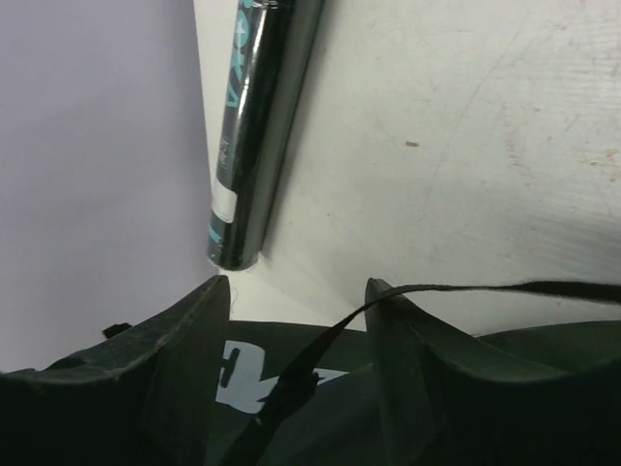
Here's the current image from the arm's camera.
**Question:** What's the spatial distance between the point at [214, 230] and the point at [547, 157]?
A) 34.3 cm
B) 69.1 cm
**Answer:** A

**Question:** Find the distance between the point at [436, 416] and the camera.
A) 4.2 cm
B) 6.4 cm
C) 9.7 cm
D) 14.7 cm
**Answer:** B

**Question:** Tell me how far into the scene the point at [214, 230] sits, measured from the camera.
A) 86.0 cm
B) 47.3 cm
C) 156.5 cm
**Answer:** B

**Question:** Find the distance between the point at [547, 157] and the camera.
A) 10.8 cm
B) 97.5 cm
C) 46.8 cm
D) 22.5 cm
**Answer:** D

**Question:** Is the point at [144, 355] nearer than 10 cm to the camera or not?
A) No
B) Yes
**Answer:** B

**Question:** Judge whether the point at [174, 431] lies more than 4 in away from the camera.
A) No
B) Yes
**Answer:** A

